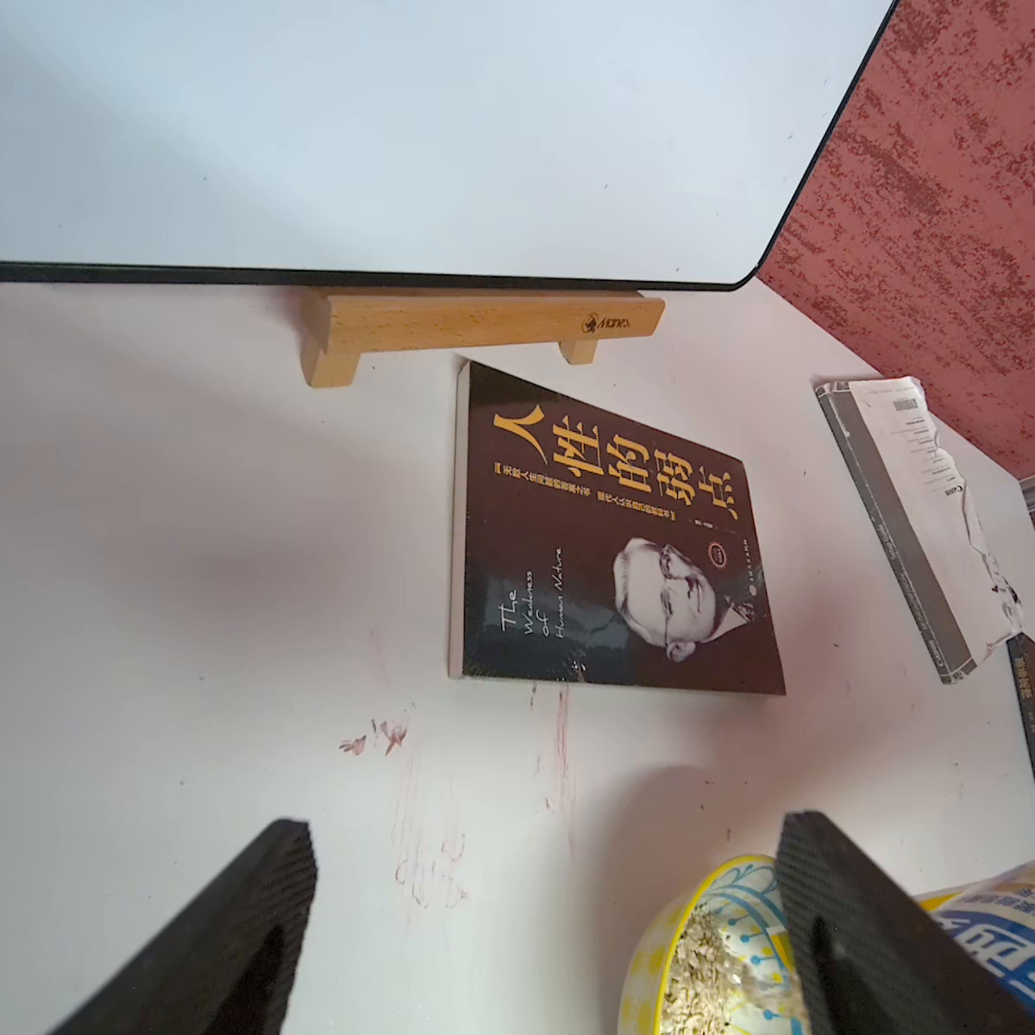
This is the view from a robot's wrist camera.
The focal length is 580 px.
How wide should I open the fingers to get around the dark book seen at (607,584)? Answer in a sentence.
My estimate is 14.4 centimeters.
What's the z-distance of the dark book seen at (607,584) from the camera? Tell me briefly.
Depth: 29.3 centimeters.
